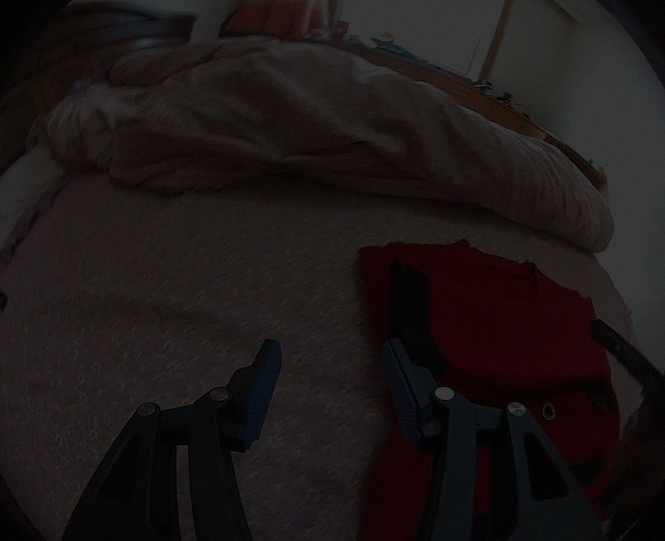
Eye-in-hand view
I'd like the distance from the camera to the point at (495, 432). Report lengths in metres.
0.060 m.
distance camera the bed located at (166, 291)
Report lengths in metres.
0.205 m.
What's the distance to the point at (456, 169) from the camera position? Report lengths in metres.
0.318 m.
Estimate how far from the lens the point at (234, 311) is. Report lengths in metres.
0.206 m.
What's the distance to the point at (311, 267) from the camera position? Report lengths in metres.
0.261 m.
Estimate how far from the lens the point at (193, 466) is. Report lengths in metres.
0.044 m.
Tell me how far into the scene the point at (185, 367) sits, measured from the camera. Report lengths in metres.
0.167 m.
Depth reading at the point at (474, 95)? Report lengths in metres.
1.413 m.
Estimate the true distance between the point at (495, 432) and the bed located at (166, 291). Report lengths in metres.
0.258 m.
